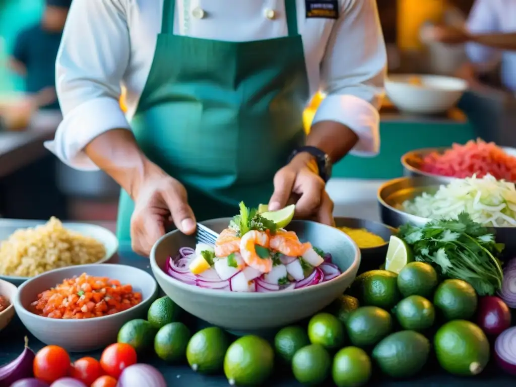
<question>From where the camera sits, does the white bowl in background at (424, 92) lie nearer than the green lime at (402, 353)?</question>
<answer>No.</answer>
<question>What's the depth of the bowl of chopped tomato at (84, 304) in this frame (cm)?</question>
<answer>106.1 centimetres.</answer>
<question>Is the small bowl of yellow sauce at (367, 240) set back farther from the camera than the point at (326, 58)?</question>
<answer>No.</answer>
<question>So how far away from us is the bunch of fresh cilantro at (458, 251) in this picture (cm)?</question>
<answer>110.2 centimetres.</answer>
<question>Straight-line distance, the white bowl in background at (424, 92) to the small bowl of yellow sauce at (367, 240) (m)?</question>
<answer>1.100 metres.</answer>
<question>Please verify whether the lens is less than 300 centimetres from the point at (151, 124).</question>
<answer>Yes.</answer>
